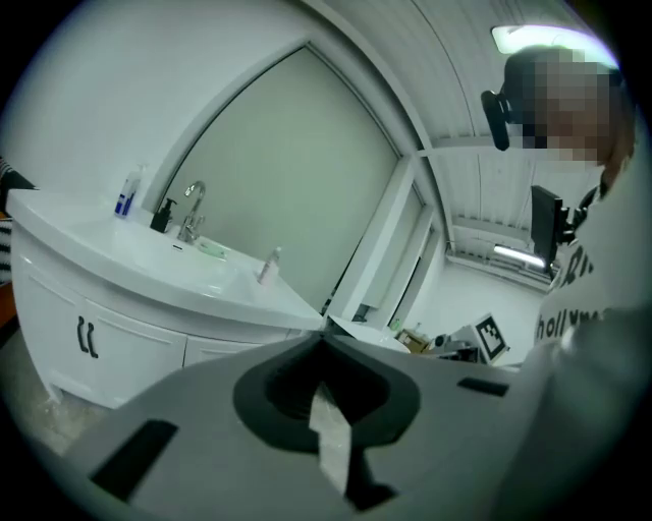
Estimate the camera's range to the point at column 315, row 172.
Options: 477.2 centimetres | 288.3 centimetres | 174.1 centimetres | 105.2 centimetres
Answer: 105.2 centimetres
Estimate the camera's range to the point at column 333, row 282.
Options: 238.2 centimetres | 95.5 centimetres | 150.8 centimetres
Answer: 150.8 centimetres
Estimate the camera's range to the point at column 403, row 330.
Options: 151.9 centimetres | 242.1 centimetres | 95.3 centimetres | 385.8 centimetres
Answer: 242.1 centimetres
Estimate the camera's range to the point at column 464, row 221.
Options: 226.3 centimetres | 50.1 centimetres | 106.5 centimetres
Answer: 226.3 centimetres
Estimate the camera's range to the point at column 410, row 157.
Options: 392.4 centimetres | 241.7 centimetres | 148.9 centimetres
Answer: 148.9 centimetres
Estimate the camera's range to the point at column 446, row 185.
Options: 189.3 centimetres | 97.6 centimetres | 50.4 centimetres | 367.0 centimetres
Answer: 189.3 centimetres
